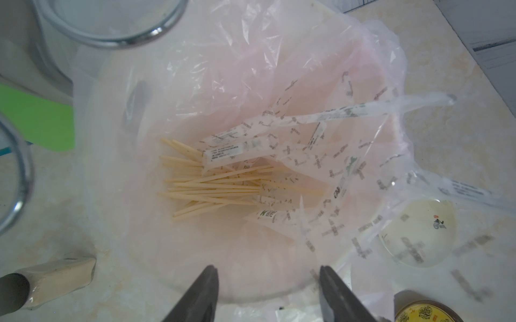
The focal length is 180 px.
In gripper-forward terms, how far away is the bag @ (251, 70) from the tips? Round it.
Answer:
5in
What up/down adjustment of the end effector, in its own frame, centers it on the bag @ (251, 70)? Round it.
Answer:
up 4in
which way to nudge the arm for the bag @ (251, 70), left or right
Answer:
left
